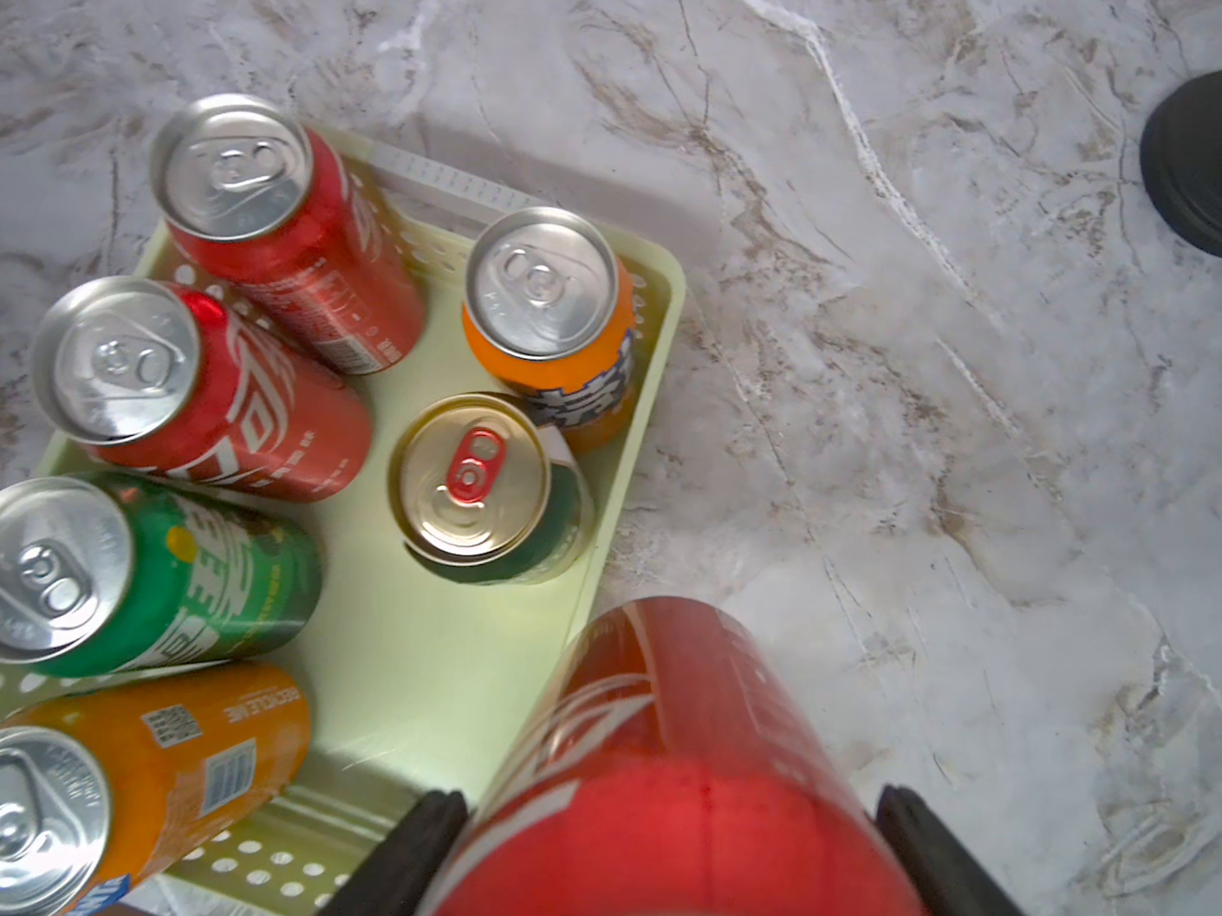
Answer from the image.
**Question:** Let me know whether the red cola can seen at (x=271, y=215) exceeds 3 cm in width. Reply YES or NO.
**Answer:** YES

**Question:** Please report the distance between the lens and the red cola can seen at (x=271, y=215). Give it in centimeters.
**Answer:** approximately 20.7 cm

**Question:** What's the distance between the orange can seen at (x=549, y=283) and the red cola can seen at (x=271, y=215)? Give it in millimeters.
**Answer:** approximately 101 mm

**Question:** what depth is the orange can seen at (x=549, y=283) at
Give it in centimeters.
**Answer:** approximately 20.8 cm

